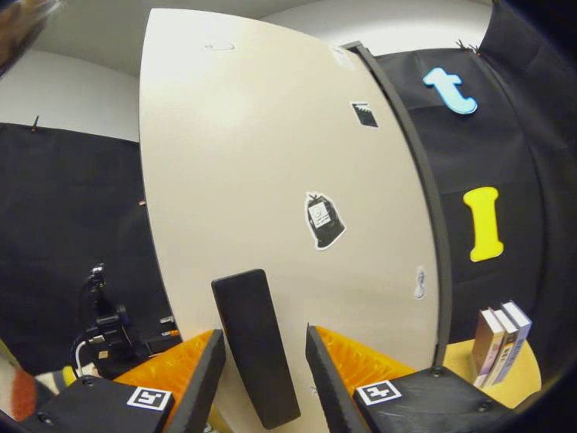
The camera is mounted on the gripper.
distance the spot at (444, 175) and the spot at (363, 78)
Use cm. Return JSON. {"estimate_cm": 56.4}
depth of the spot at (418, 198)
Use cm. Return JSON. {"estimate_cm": 30.3}
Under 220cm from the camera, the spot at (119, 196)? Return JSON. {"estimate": true}
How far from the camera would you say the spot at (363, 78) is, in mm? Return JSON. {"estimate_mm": 313}
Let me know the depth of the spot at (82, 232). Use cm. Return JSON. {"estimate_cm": 79.3}
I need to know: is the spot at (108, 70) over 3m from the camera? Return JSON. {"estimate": false}
